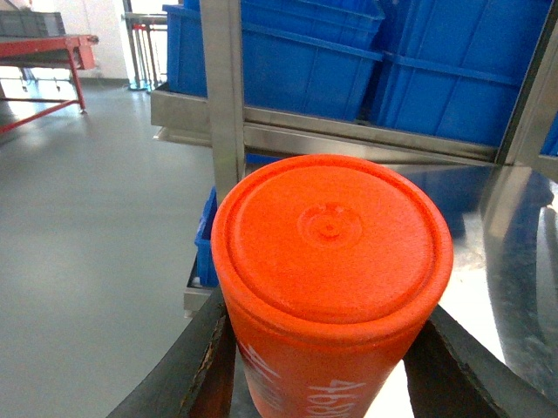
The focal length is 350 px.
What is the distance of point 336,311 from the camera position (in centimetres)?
6.2

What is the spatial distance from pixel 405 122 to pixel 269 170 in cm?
79.4

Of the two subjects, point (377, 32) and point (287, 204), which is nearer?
point (287, 204)

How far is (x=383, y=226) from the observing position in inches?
2.80

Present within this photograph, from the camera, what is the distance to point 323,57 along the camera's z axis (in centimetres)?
76.5

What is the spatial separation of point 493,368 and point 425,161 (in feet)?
2.512

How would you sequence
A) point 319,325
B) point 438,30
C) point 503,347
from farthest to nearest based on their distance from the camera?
point 438,30 > point 503,347 > point 319,325

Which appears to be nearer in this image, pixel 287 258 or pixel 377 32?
pixel 287 258

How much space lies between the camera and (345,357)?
0.209ft

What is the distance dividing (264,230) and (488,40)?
84.5 centimetres

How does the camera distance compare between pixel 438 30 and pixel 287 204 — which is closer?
pixel 287 204

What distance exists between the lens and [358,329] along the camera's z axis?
0.061 meters

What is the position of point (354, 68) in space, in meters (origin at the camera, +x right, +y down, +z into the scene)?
(0.152, -0.328, 0.778)

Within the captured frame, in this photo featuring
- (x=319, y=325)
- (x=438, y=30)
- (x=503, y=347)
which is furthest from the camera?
(x=438, y=30)

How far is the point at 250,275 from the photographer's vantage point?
0.065 meters

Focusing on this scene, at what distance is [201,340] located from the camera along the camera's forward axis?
7.1 cm

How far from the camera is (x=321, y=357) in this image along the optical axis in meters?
0.064

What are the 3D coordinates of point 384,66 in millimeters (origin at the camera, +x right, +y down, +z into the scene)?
(225, -340, 796)

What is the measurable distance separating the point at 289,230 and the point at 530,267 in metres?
0.501

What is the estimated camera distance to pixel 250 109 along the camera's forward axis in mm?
740

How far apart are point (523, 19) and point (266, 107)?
21.21 inches

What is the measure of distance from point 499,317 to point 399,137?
48.9cm

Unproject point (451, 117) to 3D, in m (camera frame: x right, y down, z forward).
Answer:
(0.374, -0.224, 0.792)
